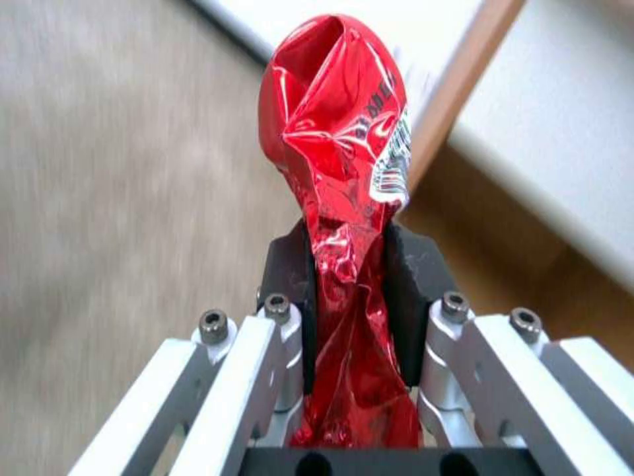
point (559, 71) or point (362, 81) farther away = point (559, 71)
point (531, 186) observed depth = 14.1 inches
point (577, 229) distance to camera = 14.0 inches
